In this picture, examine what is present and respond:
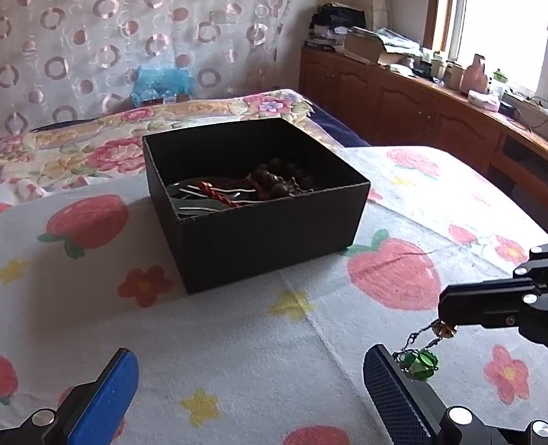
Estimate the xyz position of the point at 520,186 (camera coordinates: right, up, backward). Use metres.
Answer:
(0.984, 0.180, -1.010)

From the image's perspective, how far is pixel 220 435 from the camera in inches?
4.84

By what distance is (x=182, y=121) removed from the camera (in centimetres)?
117.7

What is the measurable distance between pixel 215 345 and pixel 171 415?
0.046m

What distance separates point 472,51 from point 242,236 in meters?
2.131

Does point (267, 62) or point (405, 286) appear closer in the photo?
point (405, 286)

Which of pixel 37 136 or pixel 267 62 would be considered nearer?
pixel 37 136

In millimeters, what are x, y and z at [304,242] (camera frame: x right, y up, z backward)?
(20, -13, -208)

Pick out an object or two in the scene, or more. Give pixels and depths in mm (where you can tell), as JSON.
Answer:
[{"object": "floral bed", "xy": [127, 138], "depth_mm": 1058}, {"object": "cluttered wooden counter", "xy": [459, 101], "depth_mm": 1182}, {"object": "black open box", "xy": [253, 201]}, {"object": "green stone", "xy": [421, 359], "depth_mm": 159}]

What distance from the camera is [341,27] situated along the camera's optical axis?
1.814 m

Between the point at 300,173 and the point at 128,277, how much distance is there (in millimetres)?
157

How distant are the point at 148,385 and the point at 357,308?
131 millimetres

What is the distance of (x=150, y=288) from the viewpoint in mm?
189

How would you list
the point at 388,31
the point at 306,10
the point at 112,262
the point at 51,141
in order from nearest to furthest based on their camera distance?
the point at 112,262
the point at 51,141
the point at 388,31
the point at 306,10

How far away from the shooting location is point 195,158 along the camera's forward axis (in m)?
0.268

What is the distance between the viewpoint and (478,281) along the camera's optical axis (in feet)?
0.738

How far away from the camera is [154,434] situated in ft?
0.387

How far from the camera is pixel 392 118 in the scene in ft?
5.139
